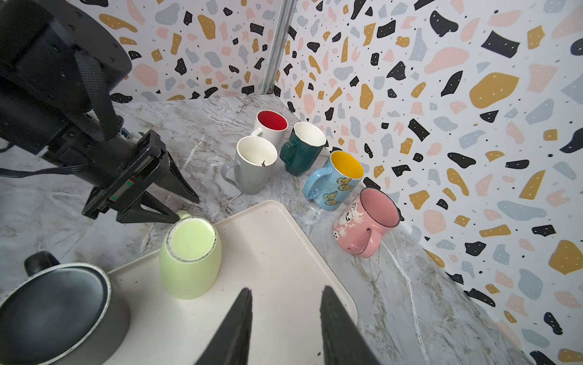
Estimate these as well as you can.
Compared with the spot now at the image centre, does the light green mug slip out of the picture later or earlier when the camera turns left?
later
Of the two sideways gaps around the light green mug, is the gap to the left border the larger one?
no
